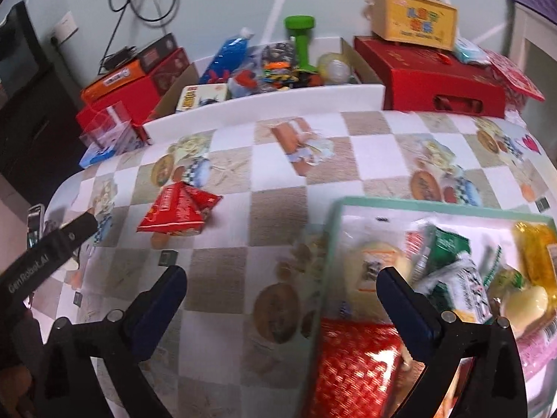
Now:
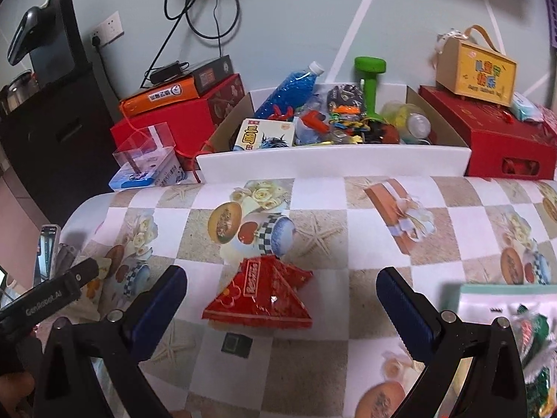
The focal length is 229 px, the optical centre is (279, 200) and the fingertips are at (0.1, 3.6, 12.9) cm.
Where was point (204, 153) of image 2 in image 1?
[149, 120]
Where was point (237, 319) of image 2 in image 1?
[157, 228]
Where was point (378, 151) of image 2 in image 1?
[287, 96]
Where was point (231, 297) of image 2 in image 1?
[153, 213]
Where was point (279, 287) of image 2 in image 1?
[183, 201]
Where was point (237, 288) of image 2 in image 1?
[157, 206]
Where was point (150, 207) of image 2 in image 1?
[111, 172]
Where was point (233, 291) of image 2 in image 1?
[155, 209]
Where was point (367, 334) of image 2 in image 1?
[262, 242]
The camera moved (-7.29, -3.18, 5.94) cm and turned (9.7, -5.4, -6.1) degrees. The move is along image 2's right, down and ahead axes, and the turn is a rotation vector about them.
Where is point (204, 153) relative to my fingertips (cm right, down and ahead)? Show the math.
In image 1: (149, 120)
Lens distortion: too large to triangulate
Depth ≈ 32.5 cm
Right of the camera ≈ -11.3 cm
Down from the camera ≈ -7.1 cm
From the fingertips = (right, down, depth) - fingertips = (-11.3, -7.1, 32.5) - (0.1, 3.6, 12.9) = (-11.4, -10.7, 19.6) cm
Between the fingers? no
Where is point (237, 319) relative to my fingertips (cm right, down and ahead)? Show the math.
In image 1: (157, 228)
Lens distortion: too large to triangulate
Depth ≈ 13.8 cm
Right of the camera ≈ -2.8 cm
Down from the camera ≈ 8.0 cm
From the fingertips = (right, down, depth) - fingertips = (-2.8, 8.0, 13.8) - (0.1, 3.6, 12.9) = (-2.9, 4.4, 0.9) cm
Between the fingers? no
